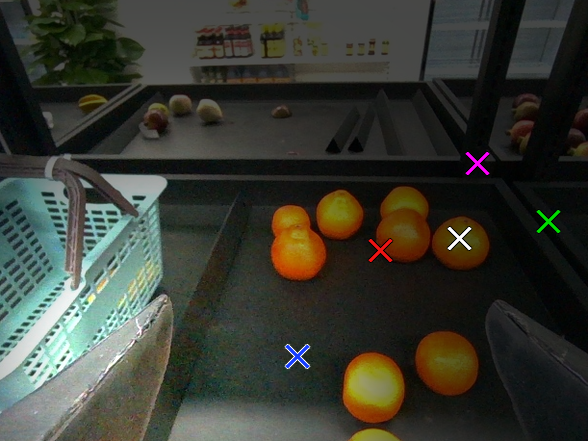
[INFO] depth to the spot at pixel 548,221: 0.70 meters
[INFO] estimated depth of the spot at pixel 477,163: 0.85 meters
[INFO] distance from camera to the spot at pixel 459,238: 0.67 meters
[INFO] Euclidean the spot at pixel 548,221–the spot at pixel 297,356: 0.52 meters
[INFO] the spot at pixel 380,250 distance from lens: 0.74 meters
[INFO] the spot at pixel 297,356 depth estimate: 0.57 meters
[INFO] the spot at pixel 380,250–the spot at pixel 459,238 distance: 0.14 meters
